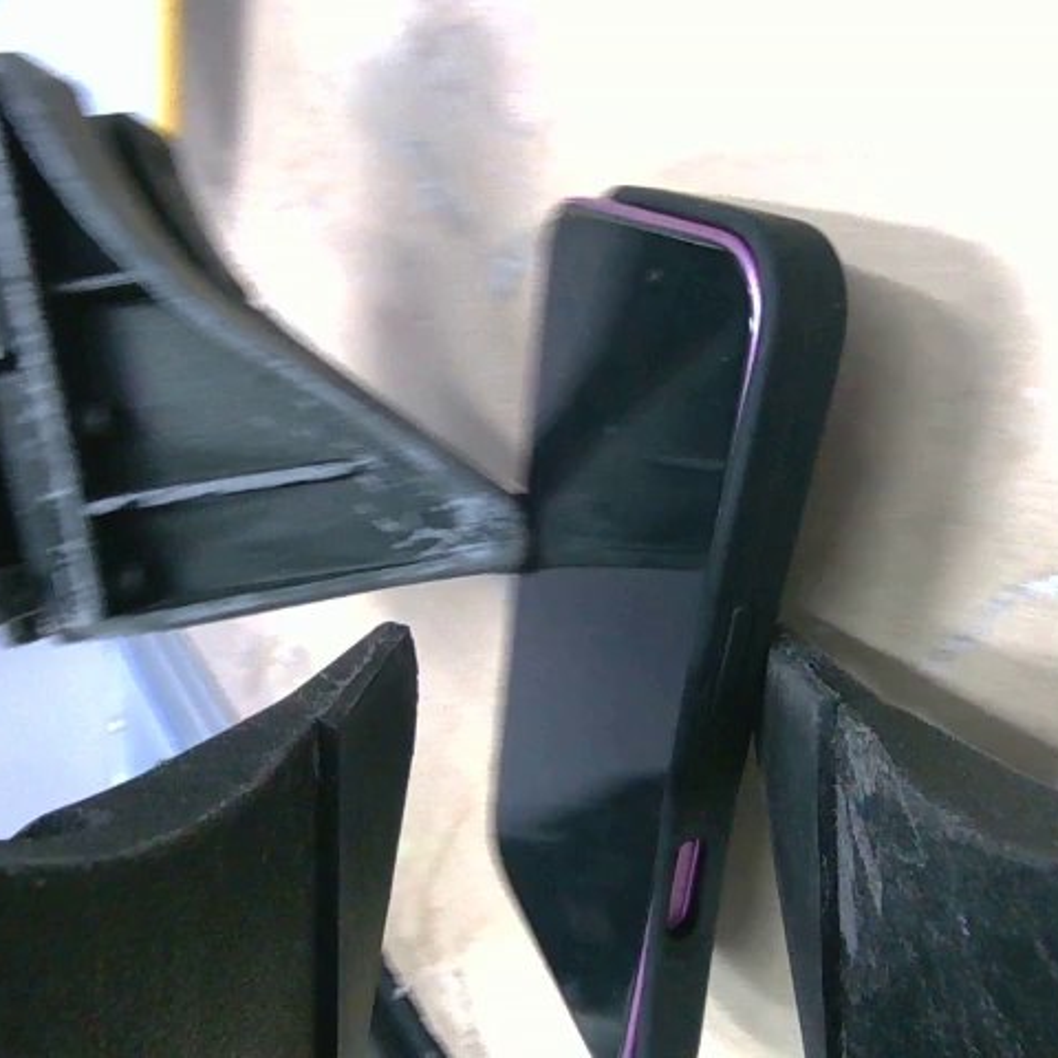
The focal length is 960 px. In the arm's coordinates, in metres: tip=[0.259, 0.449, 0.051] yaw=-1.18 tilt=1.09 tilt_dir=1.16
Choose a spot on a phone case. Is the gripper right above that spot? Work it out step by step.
Phone case: pixel (799, 265)
Where the gripper would land: (618, 634)
Error right in the image: about 0.033 m
Error up in the image: about 0.054 m
Image right, in the arm's axes = (cos(yaw), sin(yaw)) = (cos(-1.18), sin(-1.18)) = (0.381, -0.925)
Image up, in the arm's axes = (-sin(yaw), cos(yaw)) = (0.925, 0.381)
Move = error right * image right + error up * image up = 0.033 * (0.381, -0.925) + 0.054 * (0.925, 0.381) = (0.063, -0.010) m
Target = tip + move = (0.259, 0.449) + (0.063, -0.010) = (0.322, 0.439) m
Length of the move = sqrt(0.063^2 + (-0.010)^2) = 0.064 m
Lined up (within 0.02 m)? 0.064 >= 0.02, so no
